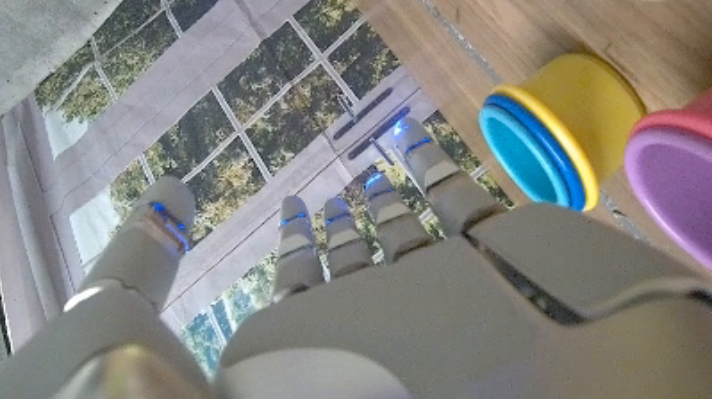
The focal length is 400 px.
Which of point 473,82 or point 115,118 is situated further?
point 115,118

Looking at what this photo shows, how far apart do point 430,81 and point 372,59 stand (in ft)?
0.533

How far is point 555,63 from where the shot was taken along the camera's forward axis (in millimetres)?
238

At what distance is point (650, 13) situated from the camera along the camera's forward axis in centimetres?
17.5

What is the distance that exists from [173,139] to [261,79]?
0.216 meters

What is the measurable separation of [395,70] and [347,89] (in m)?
0.091

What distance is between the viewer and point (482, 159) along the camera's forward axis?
23.27 inches

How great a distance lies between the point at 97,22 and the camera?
3.120 feet

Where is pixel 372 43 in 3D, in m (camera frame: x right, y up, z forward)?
(0.028, 0.264, 0.714)

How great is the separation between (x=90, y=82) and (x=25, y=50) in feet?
0.625

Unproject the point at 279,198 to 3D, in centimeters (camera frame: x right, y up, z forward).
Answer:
(-13.7, 0.4, 70.3)

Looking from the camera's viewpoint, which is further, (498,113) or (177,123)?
(177,123)

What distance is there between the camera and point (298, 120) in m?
0.724

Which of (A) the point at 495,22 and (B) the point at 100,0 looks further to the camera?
(B) the point at 100,0

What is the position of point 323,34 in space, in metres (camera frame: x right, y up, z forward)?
(-0.063, 0.294, 0.749)

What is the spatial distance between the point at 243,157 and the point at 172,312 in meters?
0.283

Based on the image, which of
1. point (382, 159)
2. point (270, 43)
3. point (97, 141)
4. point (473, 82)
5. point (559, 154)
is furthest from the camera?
point (97, 141)

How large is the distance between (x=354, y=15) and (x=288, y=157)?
11.02 inches

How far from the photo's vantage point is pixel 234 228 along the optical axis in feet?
2.343

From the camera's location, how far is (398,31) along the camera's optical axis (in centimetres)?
57.2

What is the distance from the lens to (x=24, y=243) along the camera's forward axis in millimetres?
830

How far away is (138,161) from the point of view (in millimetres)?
811

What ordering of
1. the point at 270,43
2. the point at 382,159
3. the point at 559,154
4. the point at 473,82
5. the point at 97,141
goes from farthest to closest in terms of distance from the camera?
the point at 97,141 → the point at 270,43 → the point at 382,159 → the point at 473,82 → the point at 559,154
